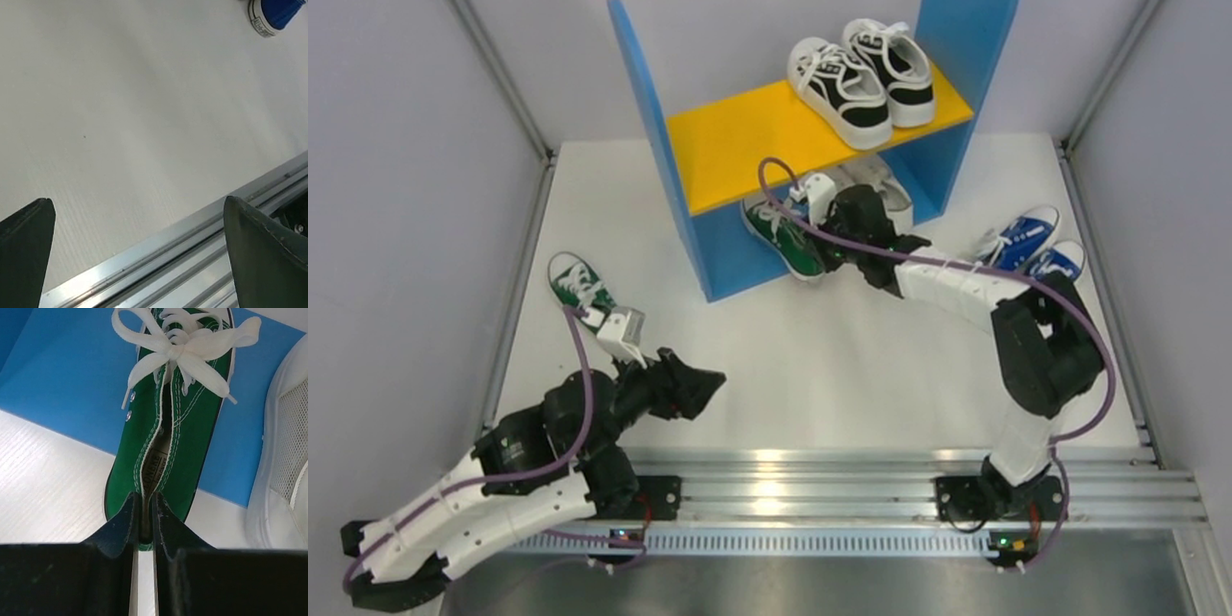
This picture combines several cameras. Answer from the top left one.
The horizontal offset in the image from the tool tip to the metal rail at column 151, row 278 is 1.4 cm right.
To be level with the metal rail at column 151, row 278, the gripper must still advance 6.8 cm.
